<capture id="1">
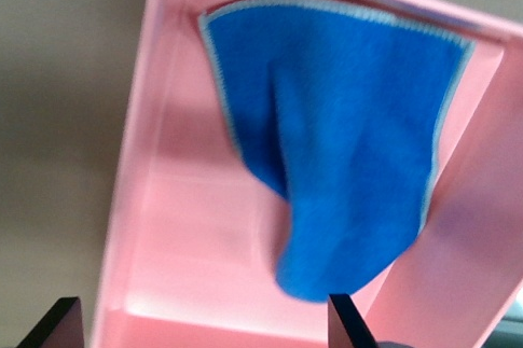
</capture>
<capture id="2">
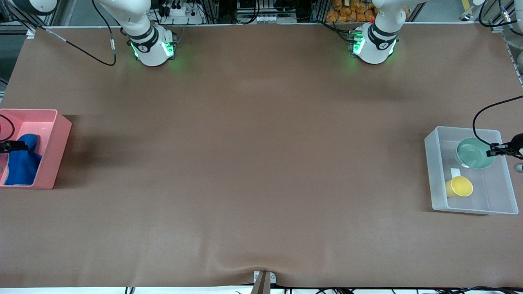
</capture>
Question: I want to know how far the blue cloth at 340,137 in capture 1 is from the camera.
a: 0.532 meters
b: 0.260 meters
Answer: b

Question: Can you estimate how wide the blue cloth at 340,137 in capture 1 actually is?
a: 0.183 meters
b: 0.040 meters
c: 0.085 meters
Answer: a

